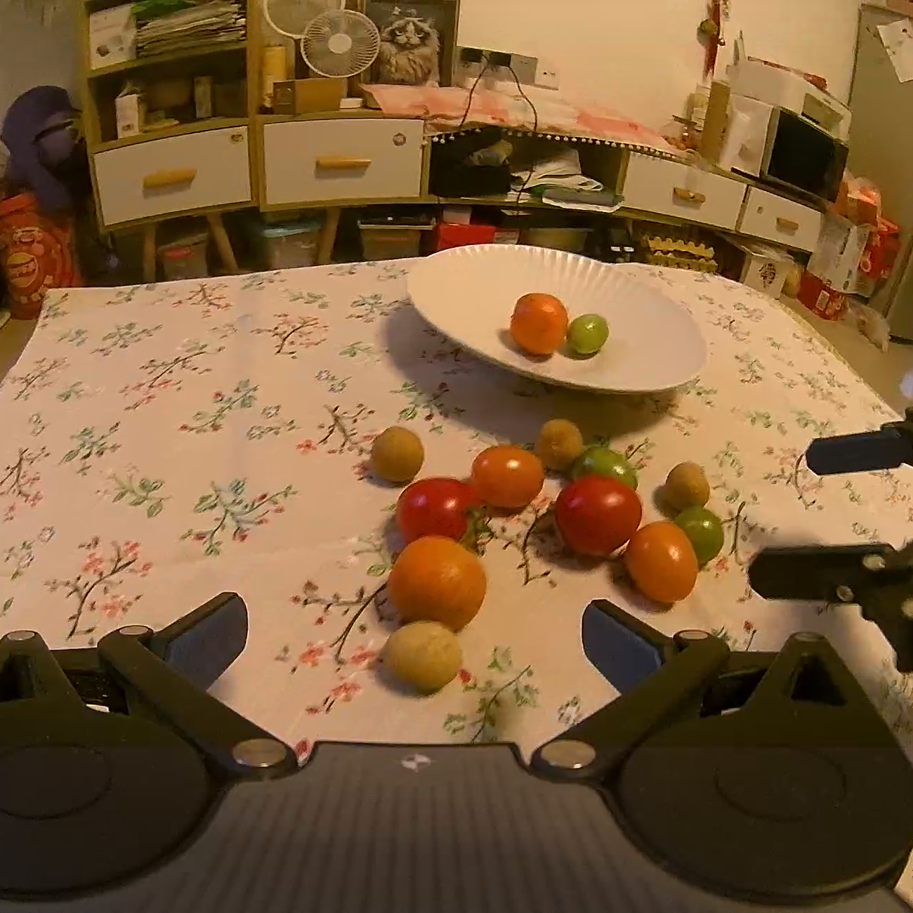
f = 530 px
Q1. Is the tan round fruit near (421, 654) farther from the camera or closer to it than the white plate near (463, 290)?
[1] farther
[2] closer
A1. [2] closer

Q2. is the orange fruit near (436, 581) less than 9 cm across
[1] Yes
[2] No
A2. [1] Yes

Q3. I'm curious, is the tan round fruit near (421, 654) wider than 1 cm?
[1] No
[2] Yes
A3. [2] Yes

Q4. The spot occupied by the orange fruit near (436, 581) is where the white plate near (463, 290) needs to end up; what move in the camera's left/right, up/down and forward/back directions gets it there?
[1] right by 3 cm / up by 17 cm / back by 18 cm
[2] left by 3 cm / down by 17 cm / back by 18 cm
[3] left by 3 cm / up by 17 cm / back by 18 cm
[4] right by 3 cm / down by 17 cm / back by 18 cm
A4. [2] left by 3 cm / down by 17 cm / back by 18 cm

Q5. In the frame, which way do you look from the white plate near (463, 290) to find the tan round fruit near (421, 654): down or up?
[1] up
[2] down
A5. [2] down

